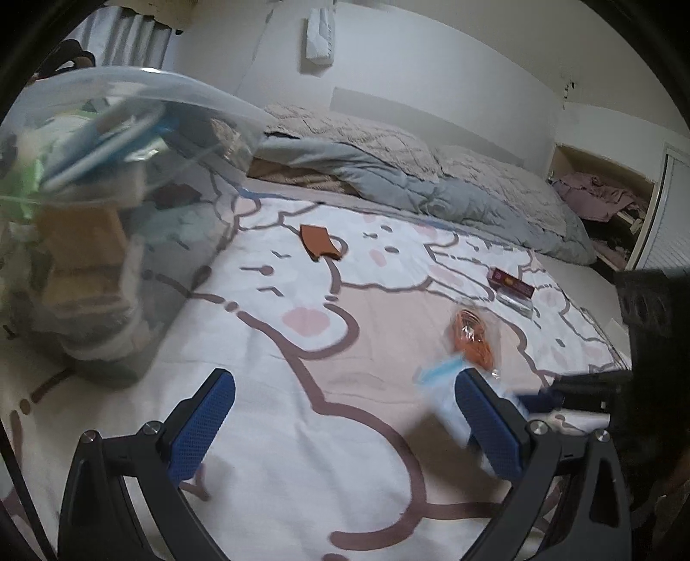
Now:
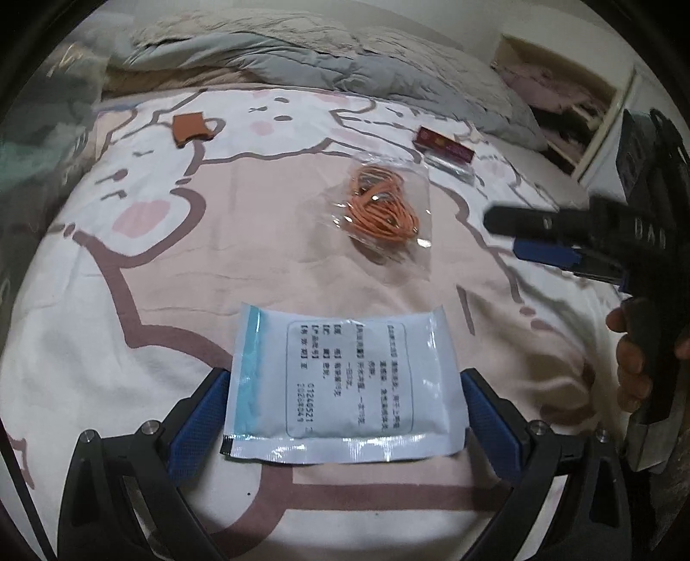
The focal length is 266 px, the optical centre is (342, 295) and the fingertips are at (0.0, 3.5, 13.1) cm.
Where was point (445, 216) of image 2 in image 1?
[510, 349]
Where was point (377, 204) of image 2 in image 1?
[472, 344]
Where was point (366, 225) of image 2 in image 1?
[467, 359]
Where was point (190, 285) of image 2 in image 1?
[358, 381]
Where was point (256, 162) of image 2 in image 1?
[382, 293]
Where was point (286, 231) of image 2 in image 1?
[414, 354]
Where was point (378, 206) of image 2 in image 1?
[473, 346]
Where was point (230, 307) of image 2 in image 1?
[387, 399]
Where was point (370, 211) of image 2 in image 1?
[468, 348]
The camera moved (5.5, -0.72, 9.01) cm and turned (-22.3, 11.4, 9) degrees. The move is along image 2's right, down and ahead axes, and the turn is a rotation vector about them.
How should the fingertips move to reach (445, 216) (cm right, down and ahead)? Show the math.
In image 1: (510, 349)
Lens distortion: too large to triangulate
Estimated depth ~ 22.2 cm
Right of the camera ~ 9.5 cm
Down from the camera ~ -7.2 cm
Offset = (right, down, depth) - fingertips = (9.5, -7.2, 22.2) - (0.0, 3.5, 13.1) = (9.5, -10.7, 9.1) cm
Between the fingers? no
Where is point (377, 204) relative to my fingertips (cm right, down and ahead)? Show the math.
In image 1: (472, 344)
Lens distortion: too large to triangulate
Estimated depth ~ 17.0 cm
Right of the camera ~ 2.4 cm
Down from the camera ~ -6.1 cm
Offset = (right, down, depth) - fingertips = (2.4, -6.1, 17.0) - (0.0, 3.5, 13.1) = (2.4, -9.6, 3.9) cm
Between the fingers? no
